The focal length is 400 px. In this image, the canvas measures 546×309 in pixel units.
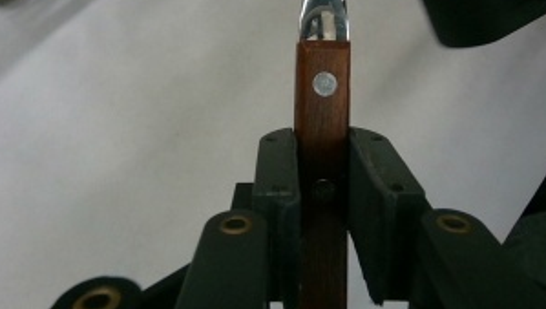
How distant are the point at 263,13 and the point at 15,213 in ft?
0.46

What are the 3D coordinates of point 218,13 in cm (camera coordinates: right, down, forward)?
(-2.7, -7.0, 19.5)

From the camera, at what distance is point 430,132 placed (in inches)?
7.47

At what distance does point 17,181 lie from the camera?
0.555 feet

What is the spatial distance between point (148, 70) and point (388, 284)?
0.15 metres

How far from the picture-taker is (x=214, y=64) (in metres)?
0.19

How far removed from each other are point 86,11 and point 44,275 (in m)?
0.12

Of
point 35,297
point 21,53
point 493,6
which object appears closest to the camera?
point 493,6

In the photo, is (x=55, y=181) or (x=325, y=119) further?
(x=55, y=181)

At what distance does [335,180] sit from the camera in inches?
3.52

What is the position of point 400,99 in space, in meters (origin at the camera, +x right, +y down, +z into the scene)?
(0.063, -0.027, 0.192)

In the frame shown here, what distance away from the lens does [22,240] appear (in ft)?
0.54

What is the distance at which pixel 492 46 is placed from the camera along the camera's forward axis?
0.670 ft

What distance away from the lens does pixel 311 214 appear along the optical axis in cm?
9.1

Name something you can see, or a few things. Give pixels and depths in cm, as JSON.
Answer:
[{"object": "brown wooden handle", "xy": [322, 110], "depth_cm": 8.9}]

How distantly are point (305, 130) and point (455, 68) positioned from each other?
14.5 cm

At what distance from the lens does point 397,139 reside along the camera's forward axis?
0.19m

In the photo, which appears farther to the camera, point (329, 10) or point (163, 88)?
point (163, 88)
